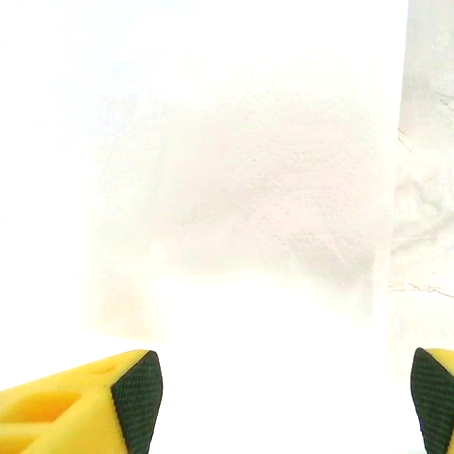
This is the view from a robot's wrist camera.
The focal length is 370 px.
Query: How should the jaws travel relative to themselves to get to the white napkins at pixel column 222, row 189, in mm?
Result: 26 left / 19 up / 79 forward
